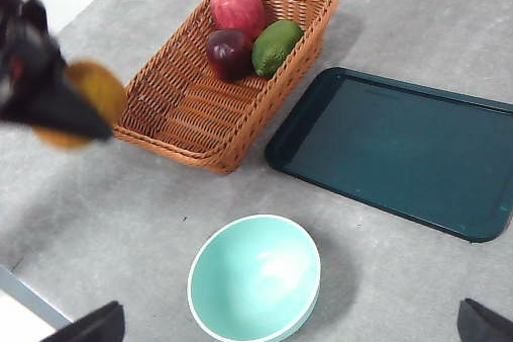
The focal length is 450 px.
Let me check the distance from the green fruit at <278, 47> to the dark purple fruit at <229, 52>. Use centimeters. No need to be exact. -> 6 centimeters
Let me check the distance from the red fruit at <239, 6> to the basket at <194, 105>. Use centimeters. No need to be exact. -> 14 centimeters
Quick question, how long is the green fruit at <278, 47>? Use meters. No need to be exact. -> 0.08 meters
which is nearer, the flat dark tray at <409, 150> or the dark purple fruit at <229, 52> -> The flat dark tray
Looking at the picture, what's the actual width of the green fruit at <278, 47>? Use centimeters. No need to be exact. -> 4 centimeters
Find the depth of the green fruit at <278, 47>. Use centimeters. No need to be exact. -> 54 centimeters
